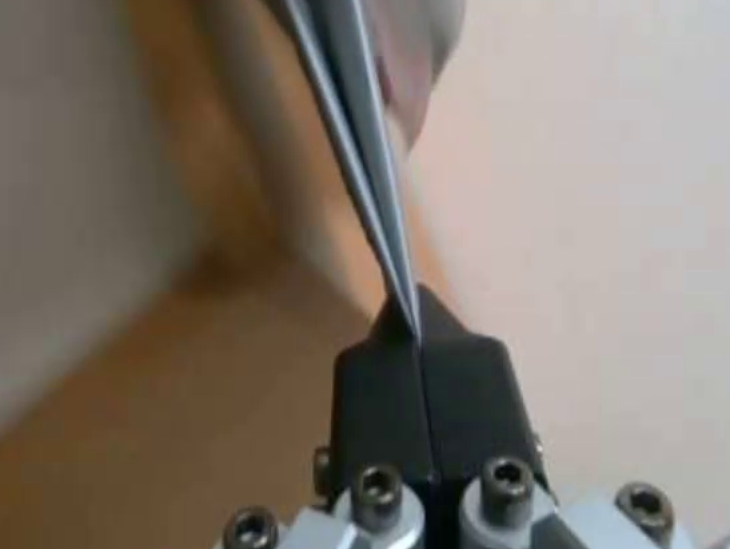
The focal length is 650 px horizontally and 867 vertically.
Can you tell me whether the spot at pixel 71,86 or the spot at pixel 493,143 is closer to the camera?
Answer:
spot at pixel 71,86
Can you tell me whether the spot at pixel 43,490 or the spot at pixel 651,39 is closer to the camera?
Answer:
spot at pixel 43,490
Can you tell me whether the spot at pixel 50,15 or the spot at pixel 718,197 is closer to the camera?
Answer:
spot at pixel 50,15
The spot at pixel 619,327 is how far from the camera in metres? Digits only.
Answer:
0.423
